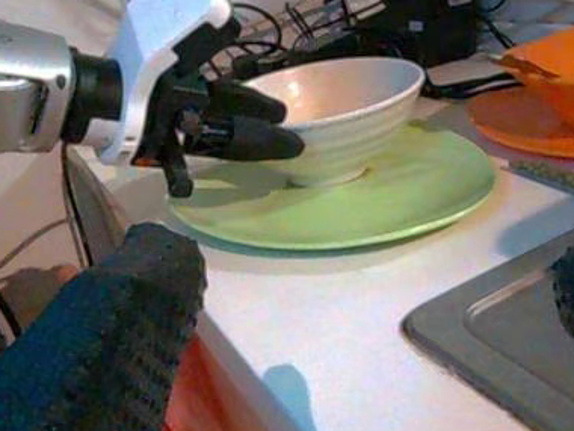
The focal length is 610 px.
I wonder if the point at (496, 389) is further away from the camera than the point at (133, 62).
no
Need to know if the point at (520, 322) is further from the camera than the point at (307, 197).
no
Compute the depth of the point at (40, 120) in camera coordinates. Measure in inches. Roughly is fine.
12
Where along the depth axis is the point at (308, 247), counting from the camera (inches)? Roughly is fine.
14
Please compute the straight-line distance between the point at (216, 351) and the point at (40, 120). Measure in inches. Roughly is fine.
6
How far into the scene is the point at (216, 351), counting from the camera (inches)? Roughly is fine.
13
